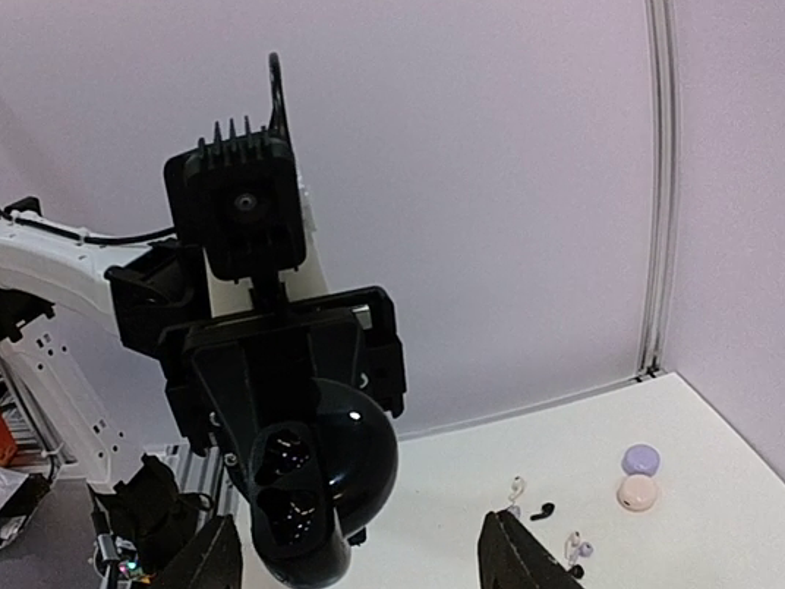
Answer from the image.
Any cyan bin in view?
No
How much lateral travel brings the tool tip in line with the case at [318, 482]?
9 mm to the left
